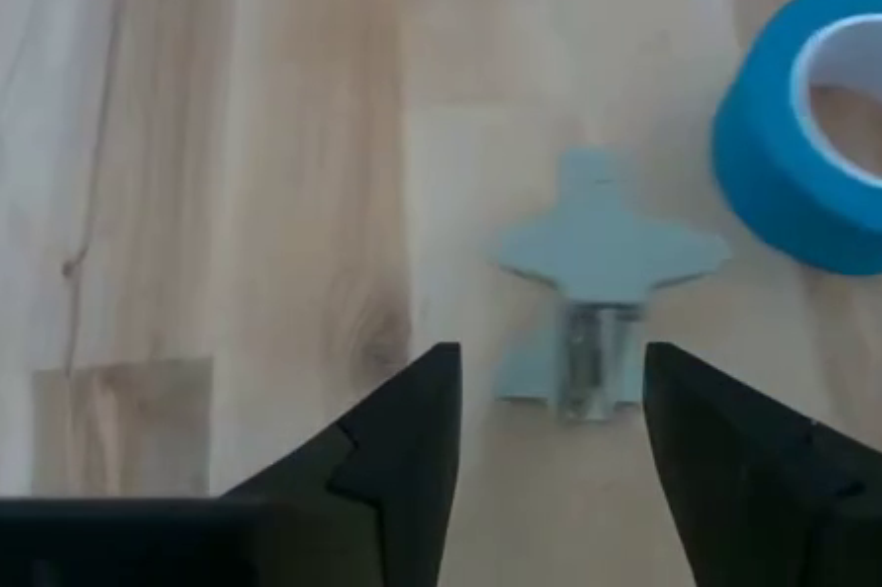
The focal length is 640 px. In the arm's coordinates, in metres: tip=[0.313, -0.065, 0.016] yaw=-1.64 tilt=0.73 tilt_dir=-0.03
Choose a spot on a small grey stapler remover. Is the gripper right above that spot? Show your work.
Small grey stapler remover: at (588, 291)
Where the gripper would land: (552, 395)
Error right in the image ≈ 0.004 m
Error up in the image ≈ 0.009 m
Image right, in the arm's axes = (cos(yaw), sin(yaw)) = (cos(-1.64), sin(-1.64)) = (-0.069, -0.998)
Image up, in the arm's axes = (-sin(yaw), cos(yaw)) = (0.998, -0.069)
Move = error right · image right + error up · image up = 0.004 · (-0.069, -0.998) + 0.009 · (0.998, -0.069) = (0.009, -0.005) m
New position = tip + move = (0.313, -0.065) + (0.009, -0.005) = (0.322, -0.070) m
Distance to move = √(0.009² + (-0.005)²) = 0.010 m
Lined up (within 0.02 m)? 0.010 < 0.02, so yes
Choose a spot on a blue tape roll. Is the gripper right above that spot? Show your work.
Blue tape roll: at (881, 121)
Where the gripper would land: (552, 395)
Error right in the image ≈ 0.083 m
Error up in the image ≈ 0.067 m
Image right, in the arm's axes = (cos(yaw), sin(yaw)) = (cos(-1.64), sin(-1.64)) = (-0.069, -0.998)
Image up, in the arm's axes = (-sin(yaw), cos(yaw)) = (0.998, -0.069)
Move = error right · image right + error up · image up = 0.083 · (-0.069, -0.998) + 0.067 · (0.998, -0.069) = (0.061, -0.087) m
New position = tip + move = (0.313, -0.065) + (0.061, -0.087) = (0.374, -0.152) m
Distance to move = √(0.061² + (-0.087)²) = 0.106 m
Lined up (within 0.02 m)? 0.106 ≥ 0.02, so no
